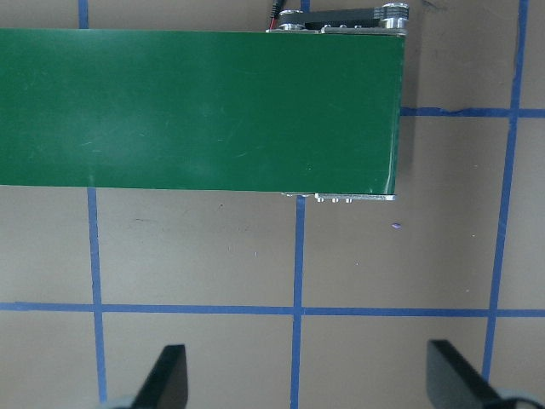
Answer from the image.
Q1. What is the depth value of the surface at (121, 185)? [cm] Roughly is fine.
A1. Roughly 39 cm.

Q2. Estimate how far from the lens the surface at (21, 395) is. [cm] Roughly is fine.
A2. Roughly 51 cm.

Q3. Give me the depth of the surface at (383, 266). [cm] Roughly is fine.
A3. Roughly 48 cm.

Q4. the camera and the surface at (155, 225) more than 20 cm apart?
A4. Yes.

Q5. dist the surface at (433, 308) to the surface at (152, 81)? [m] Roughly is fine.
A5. Roughly 0.41 m.

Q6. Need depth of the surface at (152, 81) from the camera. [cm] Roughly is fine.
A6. Roughly 38 cm.

